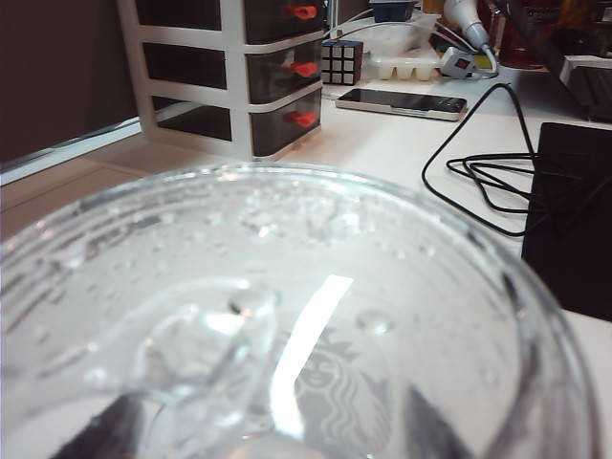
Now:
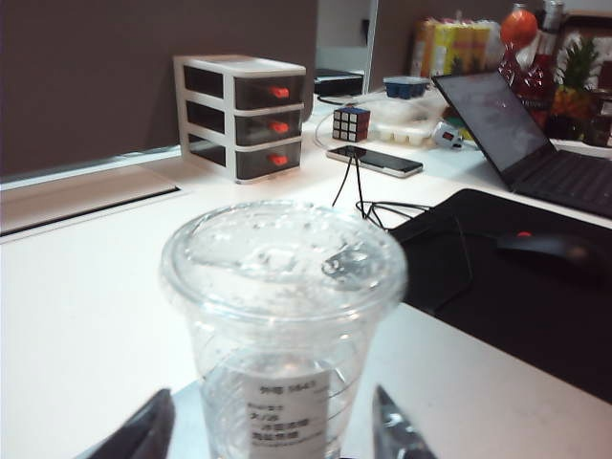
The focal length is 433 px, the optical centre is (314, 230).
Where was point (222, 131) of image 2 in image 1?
[220, 84]
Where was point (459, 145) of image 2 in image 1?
[471, 74]
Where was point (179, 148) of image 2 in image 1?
[137, 122]
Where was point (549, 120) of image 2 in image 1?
[557, 34]
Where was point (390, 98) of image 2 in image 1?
[384, 22]
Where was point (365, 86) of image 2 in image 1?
[334, 15]
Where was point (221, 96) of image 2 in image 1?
[216, 25]
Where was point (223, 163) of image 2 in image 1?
[225, 136]
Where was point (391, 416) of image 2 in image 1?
on the gripper
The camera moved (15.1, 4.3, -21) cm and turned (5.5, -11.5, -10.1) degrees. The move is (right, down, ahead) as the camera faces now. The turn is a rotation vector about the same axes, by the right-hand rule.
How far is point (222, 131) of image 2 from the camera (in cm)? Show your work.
Match in image 1: (220, 84)
Lens distortion: small
Corrected for the turn = (220, 84) rotated by (-5.5, 11.5, 10.1) degrees = (331, 125)
Shift in x = 331 - 222 = 109 px
Pixels from centre = 331 - 314 = 17 px
Depth = (focal length * move right - pixels from centre * move ahead) / shift = (433 * 15.1 - 17 * (-21)) / 109 = (6538.3 - (-357)) / 109 = 6895.3 / 109 = 63.3 cm
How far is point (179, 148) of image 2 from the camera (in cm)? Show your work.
Match in image 1: (137, 122)
Lens distortion: small
Corrected for the turn = (137, 122) rotated by (-5.5, 11.5, 10.1) degrees = (250, 150)
Shift in x = 250 - 179 = 71 px
Pixels from centre = 250 - 314 = -64 px
Depth = (focal length * move right - pixels from centre * move ahead) / shift = (433 * 15.1 - (-64) * (-21)) / 71 = (6538.3 - 1344) / 71 = 5194.3 / 71 = 73.2 cm
